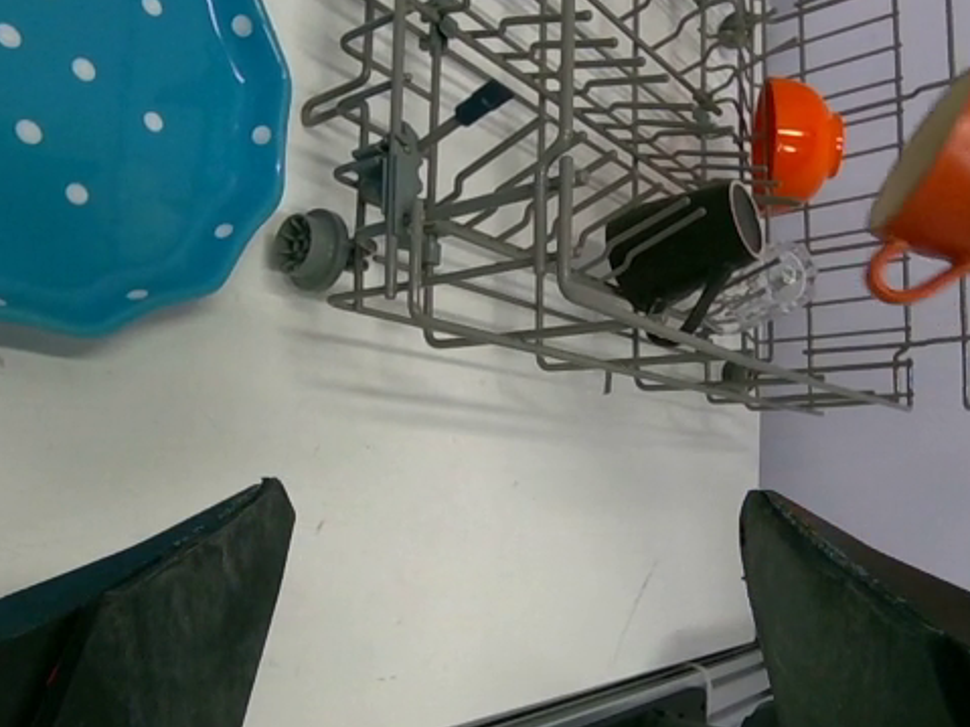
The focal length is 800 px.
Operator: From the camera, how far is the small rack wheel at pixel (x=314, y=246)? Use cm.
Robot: Roughly 33.0 centimetres from the viewpoint.
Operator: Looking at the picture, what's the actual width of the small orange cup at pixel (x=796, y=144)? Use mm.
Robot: Somewhere near 75 millimetres.
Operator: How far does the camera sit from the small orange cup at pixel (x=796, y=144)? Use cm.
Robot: I'd estimate 61.5 centimetres.
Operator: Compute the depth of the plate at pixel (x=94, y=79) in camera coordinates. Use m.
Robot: Roughly 0.283 metres.
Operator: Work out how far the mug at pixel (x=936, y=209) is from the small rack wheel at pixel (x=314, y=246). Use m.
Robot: Around 0.237 metres.
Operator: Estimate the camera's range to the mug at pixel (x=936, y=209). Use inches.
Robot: Maybe 10.5 inches.
